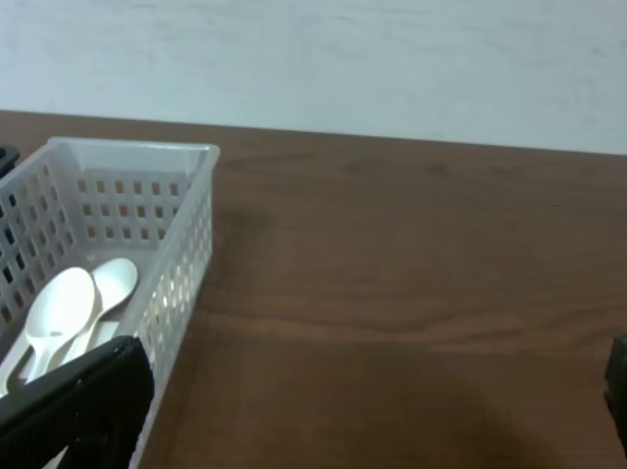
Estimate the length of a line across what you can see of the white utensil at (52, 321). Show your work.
True size ≈ 3.2 cm
Edge pixels: (33, 305), (72, 338)
Apparent size = √((72 - 33)² + (338 - 305)²) = 51 px
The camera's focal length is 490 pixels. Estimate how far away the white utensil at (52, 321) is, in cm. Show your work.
Depth = focal length · true size / apparent size = 490 · 3.2 / 51 = 30.7 cm
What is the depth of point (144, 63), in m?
0.56
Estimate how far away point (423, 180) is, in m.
0.53
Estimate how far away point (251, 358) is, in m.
0.31
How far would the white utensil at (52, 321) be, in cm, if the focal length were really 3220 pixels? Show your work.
Depth = focal length · true size / apparent size = 3220 · 3.2 / 51 = 202.0 cm
